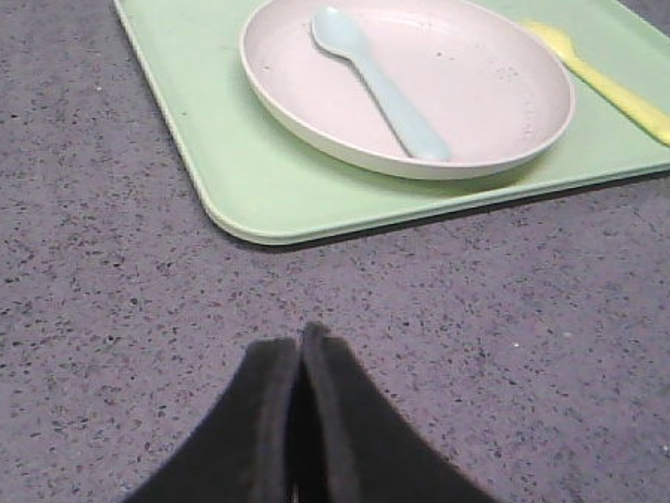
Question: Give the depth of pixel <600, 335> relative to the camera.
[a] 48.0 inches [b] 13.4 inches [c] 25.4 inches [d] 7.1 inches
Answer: [b] 13.4 inches

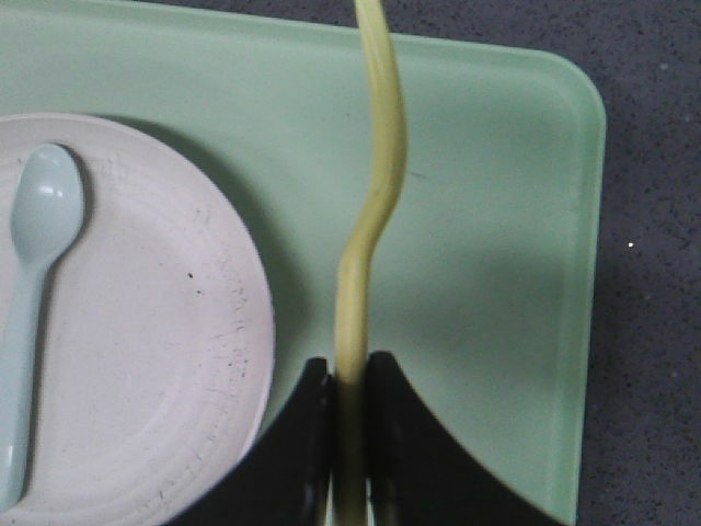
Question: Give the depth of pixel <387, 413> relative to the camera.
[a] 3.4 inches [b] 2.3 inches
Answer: [a] 3.4 inches

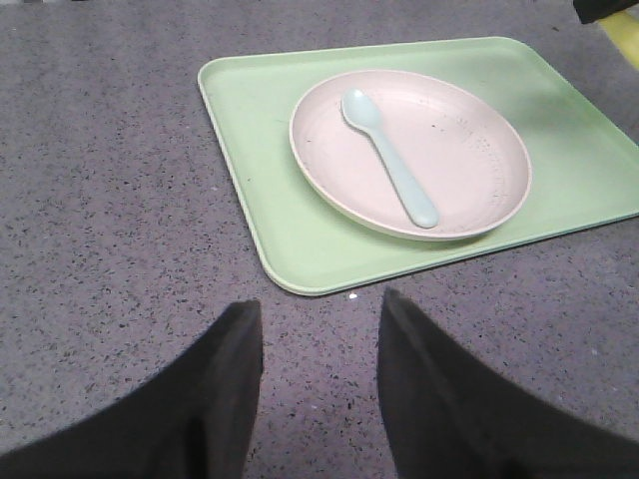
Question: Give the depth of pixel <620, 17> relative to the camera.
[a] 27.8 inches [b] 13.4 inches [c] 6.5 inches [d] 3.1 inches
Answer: [b] 13.4 inches

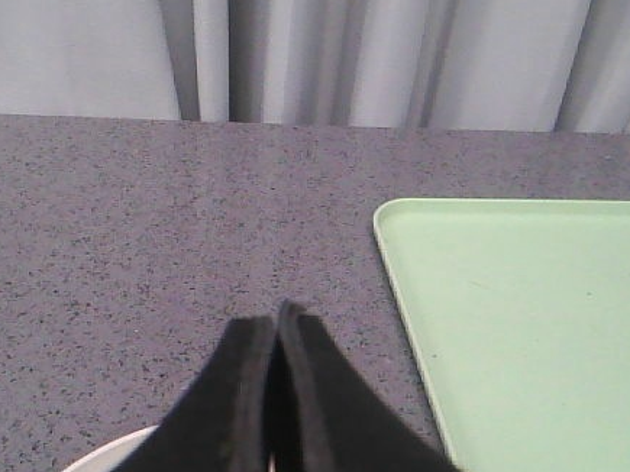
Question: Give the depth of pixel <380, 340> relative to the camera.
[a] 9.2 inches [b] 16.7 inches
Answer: [b] 16.7 inches

